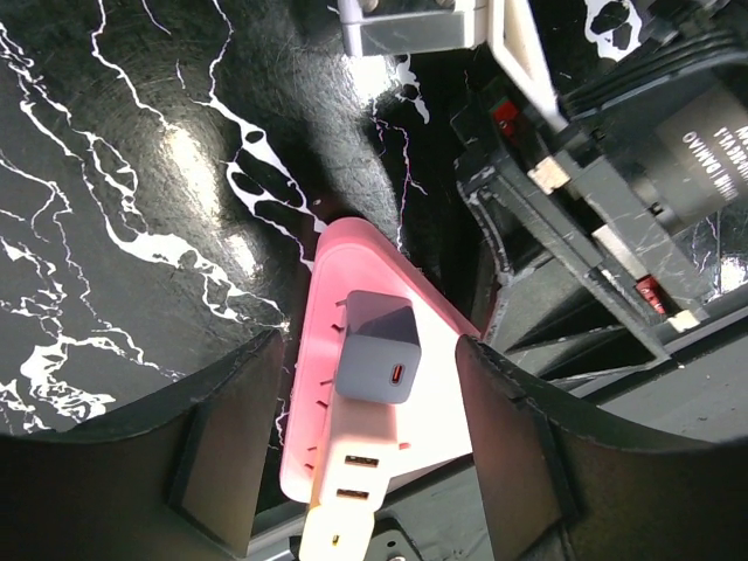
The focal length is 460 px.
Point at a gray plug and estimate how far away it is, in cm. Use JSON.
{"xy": [380, 357], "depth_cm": 16.0}
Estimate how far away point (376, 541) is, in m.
0.31
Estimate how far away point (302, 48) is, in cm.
17.5
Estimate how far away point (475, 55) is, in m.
0.19
